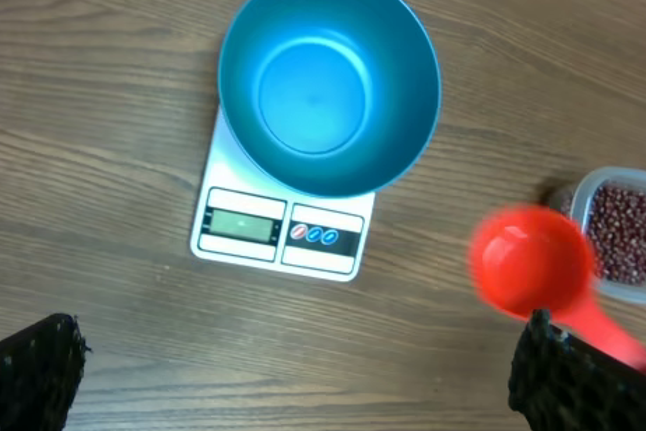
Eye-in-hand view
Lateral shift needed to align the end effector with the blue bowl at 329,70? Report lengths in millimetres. right 20 mm
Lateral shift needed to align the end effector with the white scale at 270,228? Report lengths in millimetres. left 30 mm
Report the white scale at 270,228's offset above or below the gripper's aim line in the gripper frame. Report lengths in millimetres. down 139 mm
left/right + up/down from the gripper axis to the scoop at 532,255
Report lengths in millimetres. right 129 mm / down 78 mm
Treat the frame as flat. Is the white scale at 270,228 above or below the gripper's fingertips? above
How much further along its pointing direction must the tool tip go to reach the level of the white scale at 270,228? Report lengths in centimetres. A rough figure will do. ~27 cm
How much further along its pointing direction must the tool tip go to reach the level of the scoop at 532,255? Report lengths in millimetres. ~141 mm
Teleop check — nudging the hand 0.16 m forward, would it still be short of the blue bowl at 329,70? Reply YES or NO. YES
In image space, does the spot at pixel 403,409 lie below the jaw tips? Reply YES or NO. YES
